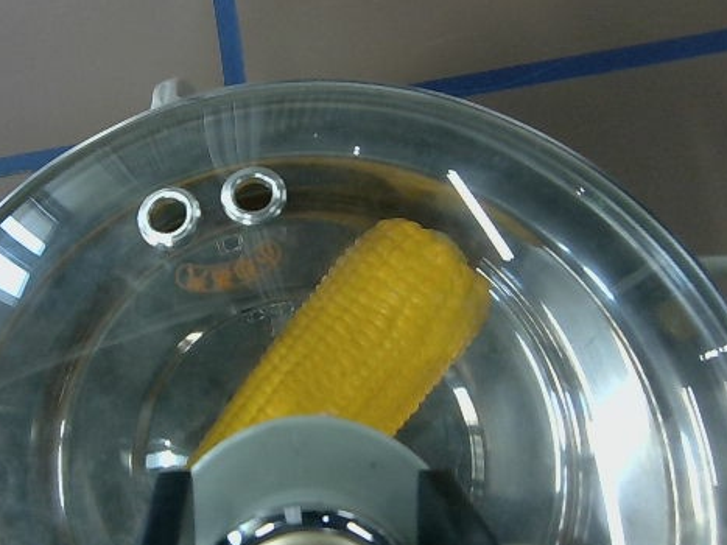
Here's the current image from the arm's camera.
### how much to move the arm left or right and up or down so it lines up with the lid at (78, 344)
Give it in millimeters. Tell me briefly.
You'd go 71 mm left and 18 mm up.

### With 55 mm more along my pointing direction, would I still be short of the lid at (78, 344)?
yep

